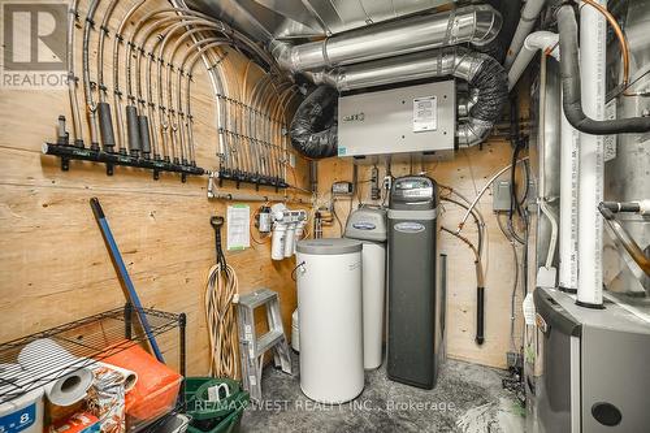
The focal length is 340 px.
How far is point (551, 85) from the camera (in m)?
1.394
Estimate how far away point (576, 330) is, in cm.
85.2
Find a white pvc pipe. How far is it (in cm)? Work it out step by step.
Position in the image: (568, 206)
Opposite edges: (563, 109), (568, 290)
Apparent size = √((568 - 563)² + (290 - 109)²) = 181 px
Physical size ≈ 58.0 cm
Depth = focal length × physical size / apparent size = 340 × 58.0 / 181 = 109.0 cm
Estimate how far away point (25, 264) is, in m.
1.077
